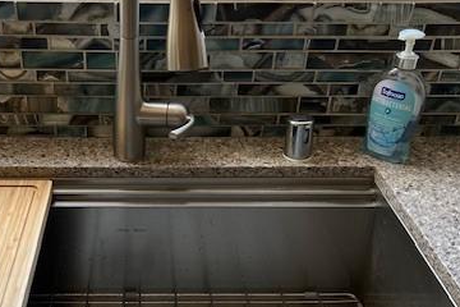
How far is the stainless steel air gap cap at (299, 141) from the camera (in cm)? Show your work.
Edge pixels: (301, 115), (298, 161)
Physical span ~ 8.0 cm
Span in the image = sqrt((301 - 298)**2 + (161 - 115)**2) = 46 px
Focal length ~ 630 px
Distance = focal length * physical span / span in the image = 630 * 8.0 / 46 = 109.6 cm
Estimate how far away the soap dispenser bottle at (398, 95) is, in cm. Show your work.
Edge pixels: (417, 29), (380, 159)
Physical span ~ 22.6 cm
Span in the image = sqrt((417 - 380)**2 + (159 - 29)**2) = 135 px
Distance = focal length * physical span / span in the image = 630 * 22.6 / 135 = 105.5 cm
